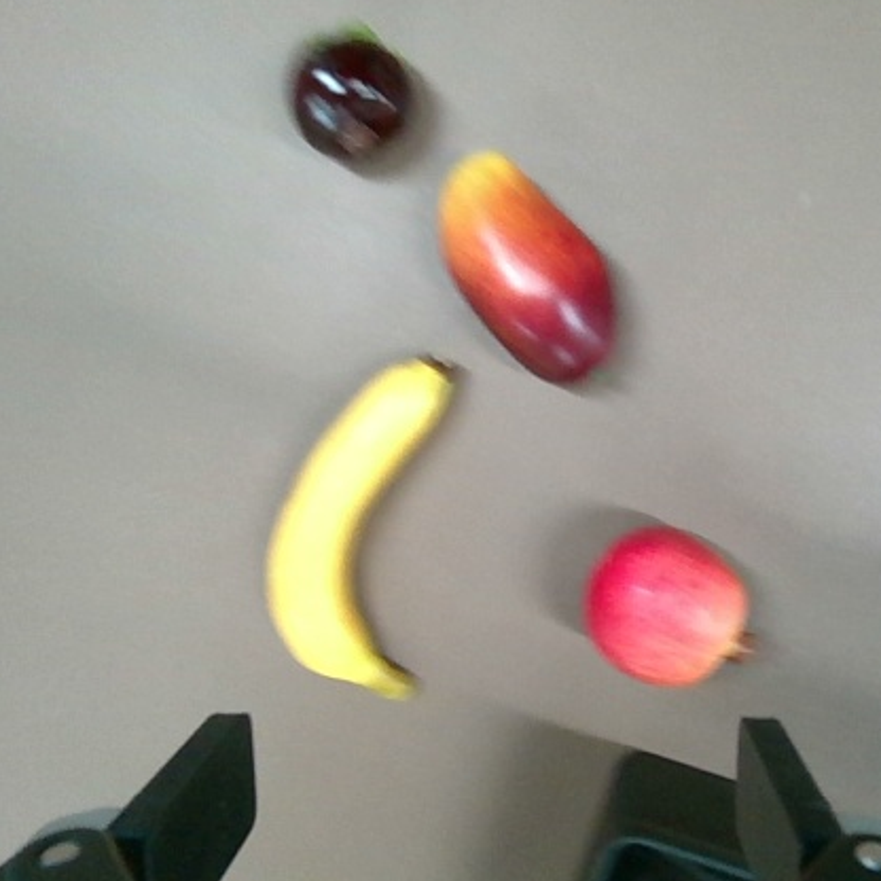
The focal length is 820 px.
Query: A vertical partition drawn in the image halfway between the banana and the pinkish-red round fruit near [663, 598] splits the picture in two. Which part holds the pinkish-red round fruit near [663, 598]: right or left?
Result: Right
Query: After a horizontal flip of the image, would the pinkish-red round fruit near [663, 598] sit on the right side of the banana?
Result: No
